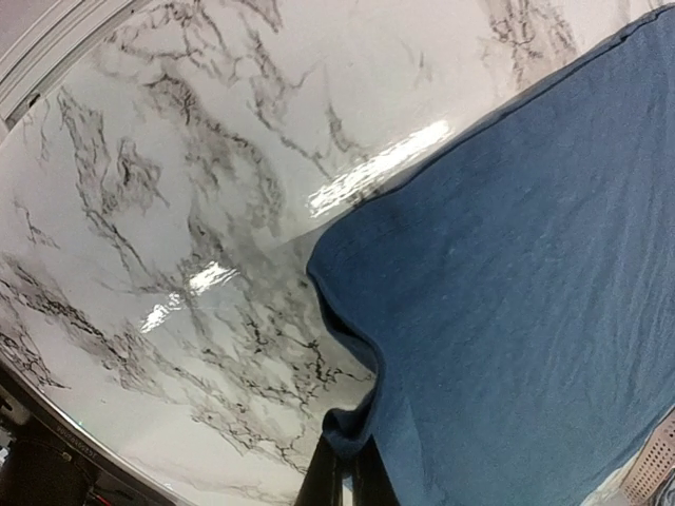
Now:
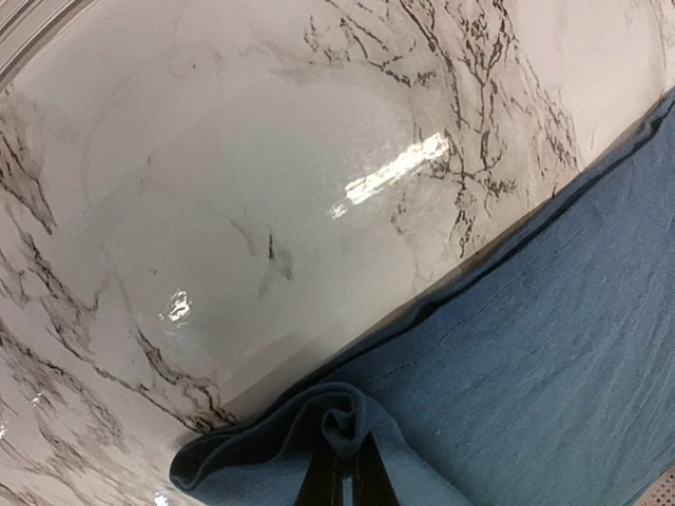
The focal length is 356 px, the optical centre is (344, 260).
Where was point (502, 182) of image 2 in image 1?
[535, 52]
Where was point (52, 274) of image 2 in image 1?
[269, 60]
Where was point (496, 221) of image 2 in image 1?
[534, 73]
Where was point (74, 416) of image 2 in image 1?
[237, 195]
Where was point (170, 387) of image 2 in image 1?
[340, 155]
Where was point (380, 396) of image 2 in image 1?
[478, 179]
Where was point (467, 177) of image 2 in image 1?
[517, 45]
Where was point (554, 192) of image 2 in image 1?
[564, 65]
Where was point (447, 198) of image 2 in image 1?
[508, 54]
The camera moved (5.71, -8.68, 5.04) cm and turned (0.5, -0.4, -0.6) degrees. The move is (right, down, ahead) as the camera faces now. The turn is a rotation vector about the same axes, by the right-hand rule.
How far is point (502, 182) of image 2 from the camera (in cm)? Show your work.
In image 1: (535, 52)
Lens distortion: too large to triangulate
Depth by eye ≈ 10.2 cm
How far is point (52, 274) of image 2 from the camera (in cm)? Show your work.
In image 1: (269, 60)
Lens distortion: too large to triangulate
Depth by eye ≈ 8.1 cm
